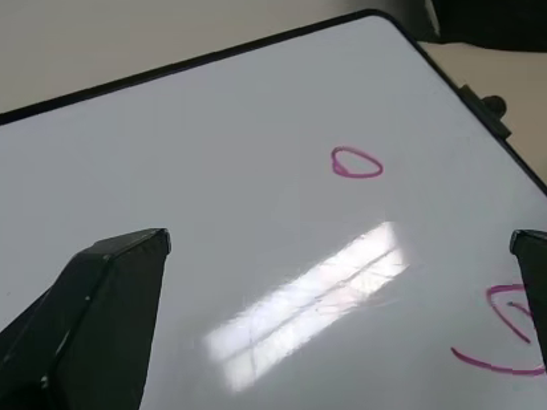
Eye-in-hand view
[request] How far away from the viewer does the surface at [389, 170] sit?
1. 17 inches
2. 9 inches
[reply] 2. 9 inches
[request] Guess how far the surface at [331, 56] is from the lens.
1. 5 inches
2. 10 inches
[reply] 2. 10 inches
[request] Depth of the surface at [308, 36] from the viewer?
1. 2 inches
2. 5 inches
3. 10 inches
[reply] 3. 10 inches
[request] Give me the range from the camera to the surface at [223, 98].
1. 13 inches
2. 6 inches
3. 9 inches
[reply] 3. 9 inches
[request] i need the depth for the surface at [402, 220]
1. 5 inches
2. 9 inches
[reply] 2. 9 inches
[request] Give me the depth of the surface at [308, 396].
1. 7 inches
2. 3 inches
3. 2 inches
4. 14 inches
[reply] 1. 7 inches
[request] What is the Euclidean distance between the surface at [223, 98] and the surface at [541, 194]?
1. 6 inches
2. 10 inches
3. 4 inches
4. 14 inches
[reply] 1. 6 inches
